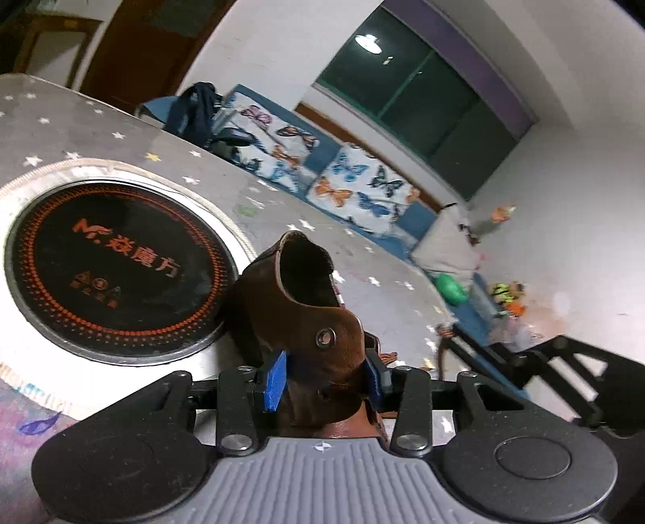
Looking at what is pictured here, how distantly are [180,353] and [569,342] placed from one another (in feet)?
0.806

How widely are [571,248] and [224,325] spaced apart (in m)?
2.479

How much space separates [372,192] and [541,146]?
209.9 centimetres

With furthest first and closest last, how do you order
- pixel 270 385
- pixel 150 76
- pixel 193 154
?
pixel 150 76 → pixel 193 154 → pixel 270 385

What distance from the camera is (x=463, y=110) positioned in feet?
7.756

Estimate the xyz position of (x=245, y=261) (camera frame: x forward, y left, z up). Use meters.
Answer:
(0.327, 0.088, 0.025)

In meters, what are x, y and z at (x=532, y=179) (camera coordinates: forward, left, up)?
(2.234, -1.996, 0.999)

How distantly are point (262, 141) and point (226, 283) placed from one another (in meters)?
1.535

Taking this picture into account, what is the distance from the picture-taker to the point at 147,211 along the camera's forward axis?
0.279 meters

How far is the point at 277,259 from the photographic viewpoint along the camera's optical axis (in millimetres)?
206

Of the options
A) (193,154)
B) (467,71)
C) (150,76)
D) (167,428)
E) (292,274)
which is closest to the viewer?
(167,428)

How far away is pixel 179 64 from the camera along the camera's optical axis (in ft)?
5.054

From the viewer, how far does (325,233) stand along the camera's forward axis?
52.8 centimetres

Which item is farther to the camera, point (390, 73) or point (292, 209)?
point (390, 73)

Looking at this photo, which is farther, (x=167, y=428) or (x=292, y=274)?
(x=292, y=274)

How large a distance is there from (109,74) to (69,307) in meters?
2.564

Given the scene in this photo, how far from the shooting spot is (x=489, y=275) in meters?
2.370

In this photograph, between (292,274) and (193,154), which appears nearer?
(292,274)

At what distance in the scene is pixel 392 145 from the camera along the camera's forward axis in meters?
2.432

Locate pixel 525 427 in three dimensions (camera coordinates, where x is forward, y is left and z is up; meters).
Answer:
(0.056, -0.050, -0.036)

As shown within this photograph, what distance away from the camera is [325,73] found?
2.101 m

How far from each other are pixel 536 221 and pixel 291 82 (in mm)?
2237

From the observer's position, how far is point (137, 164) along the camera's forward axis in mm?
322
